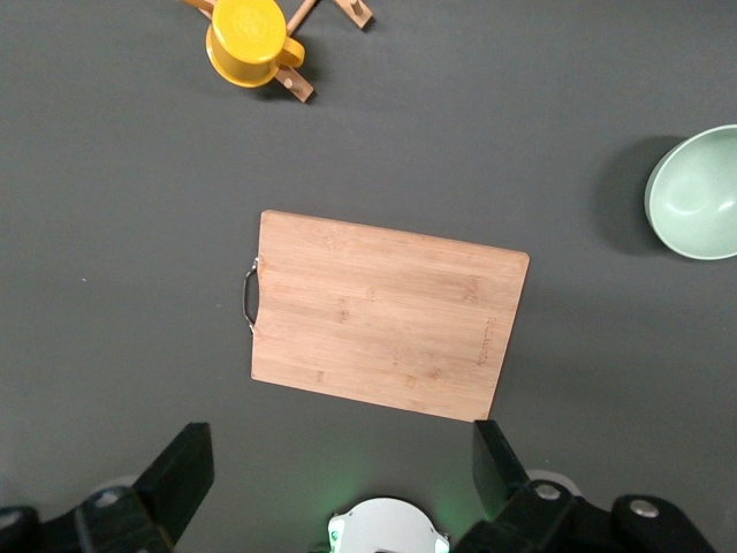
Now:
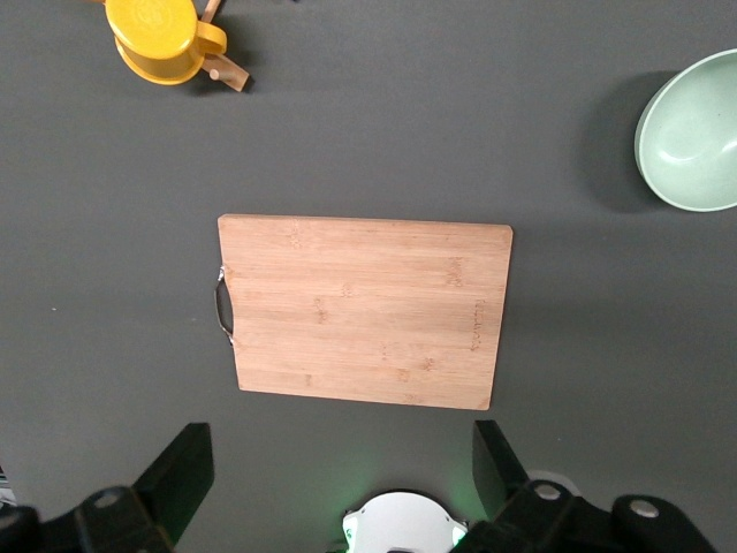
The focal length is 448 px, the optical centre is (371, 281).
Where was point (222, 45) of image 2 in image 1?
[300, 59]
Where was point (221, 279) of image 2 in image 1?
[253, 270]
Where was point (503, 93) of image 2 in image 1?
[536, 136]
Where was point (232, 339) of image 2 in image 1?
[253, 328]
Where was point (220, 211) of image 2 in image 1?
[264, 206]
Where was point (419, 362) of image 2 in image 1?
[428, 370]
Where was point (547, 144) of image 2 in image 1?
[568, 185]
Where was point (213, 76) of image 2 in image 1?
[287, 84]
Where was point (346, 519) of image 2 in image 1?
[332, 521]
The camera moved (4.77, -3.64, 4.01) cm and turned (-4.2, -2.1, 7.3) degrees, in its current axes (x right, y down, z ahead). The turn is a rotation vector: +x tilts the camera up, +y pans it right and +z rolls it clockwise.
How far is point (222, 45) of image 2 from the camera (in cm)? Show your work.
Match in image 1: (300, 59)
Lens distortion: small
With the camera's turn undone = (300, 59) rotated by (4.2, 2.1, -7.3) degrees = (284, 29)
Parallax in x = 284 - 222 = 62 px
Pixels from centre = 284 - 371 = -87 px
Depth = (focal length * move right - pixels from centre * move ahead) / parallax = (448 * 4.77 - (-87) * 4.01) / 62 = (2136.96 - (-348.87)) / 62 = 2485.83 / 62 = 40.1 cm
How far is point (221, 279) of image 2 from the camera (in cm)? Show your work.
Match in image 1: (253, 270)
Lens distortion: small
With the camera's turn undone = (253, 270) rotated by (4.2, 2.1, -7.3) degrees = (267, 251)
Parallax in x = 267 - 221 = 46 px
Pixels from centre = 267 - 371 = -104 px
Depth = (focal length * move right - pixels from centre * move ahead) / parallax = (448 * 4.77 - (-104) * 4.01) / 46 = (2136.96 - (-417.04)) / 46 = 2554 / 46 = 55.5 cm
